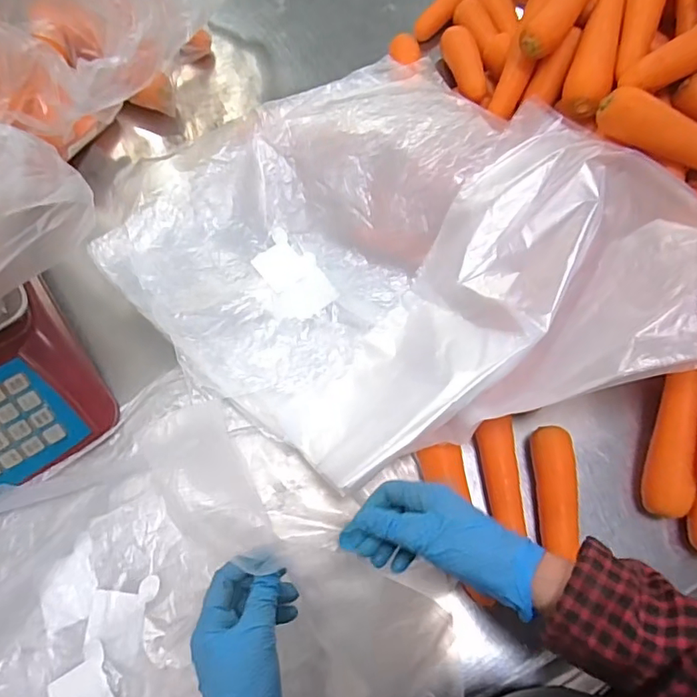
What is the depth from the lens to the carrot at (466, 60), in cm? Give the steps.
Opposite edges: (447, 28), (483, 99)
Real span parallel to the image plane ≈ 10.6 cm
Apparent span = sqrt((483 - 447)^2 + (99 - 28)^2) = 80 px
Focal length ≈ 520 px
Depth = focal length * real span / apparent span = 520 * 10.6 / 80 = 68.9 cm
